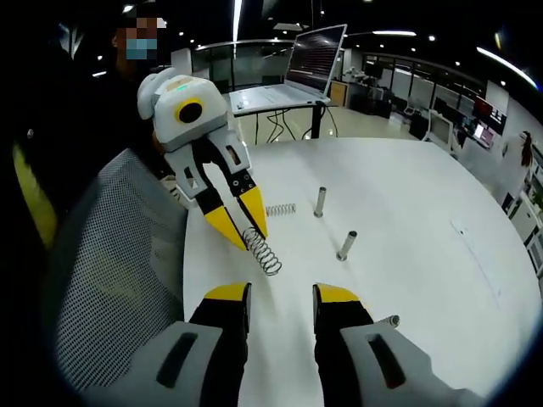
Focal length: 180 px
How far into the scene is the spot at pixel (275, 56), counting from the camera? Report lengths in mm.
About 4253 millimetres.
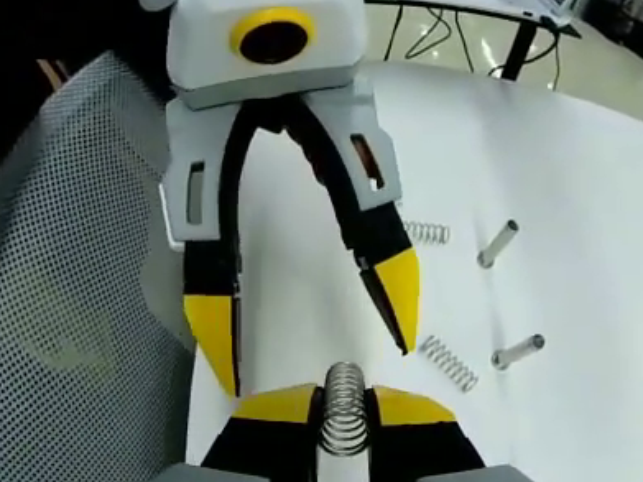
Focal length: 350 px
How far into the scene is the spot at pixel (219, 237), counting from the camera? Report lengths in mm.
About 139 millimetres.
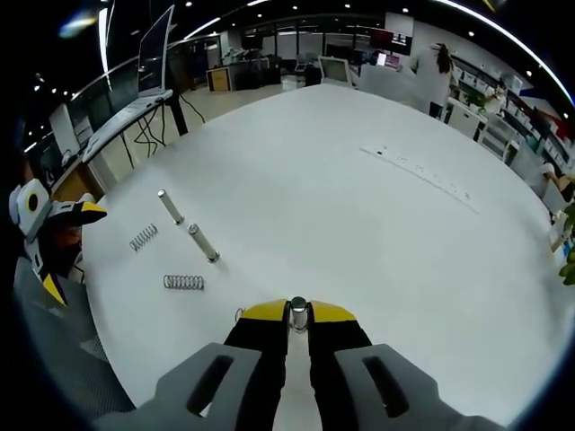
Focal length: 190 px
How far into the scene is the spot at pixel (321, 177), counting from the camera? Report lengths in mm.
About 298 millimetres.
